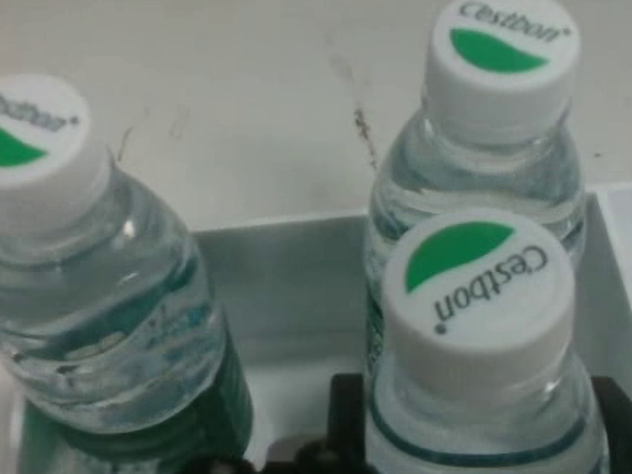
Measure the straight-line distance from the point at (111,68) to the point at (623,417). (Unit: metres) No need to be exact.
0.37 metres
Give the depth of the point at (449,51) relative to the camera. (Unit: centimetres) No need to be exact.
19 centimetres
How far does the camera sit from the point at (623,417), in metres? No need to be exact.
0.16 metres
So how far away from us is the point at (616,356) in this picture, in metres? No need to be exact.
0.29 metres
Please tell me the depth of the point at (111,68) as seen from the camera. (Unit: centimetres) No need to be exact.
47 centimetres
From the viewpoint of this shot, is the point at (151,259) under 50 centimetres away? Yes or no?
yes
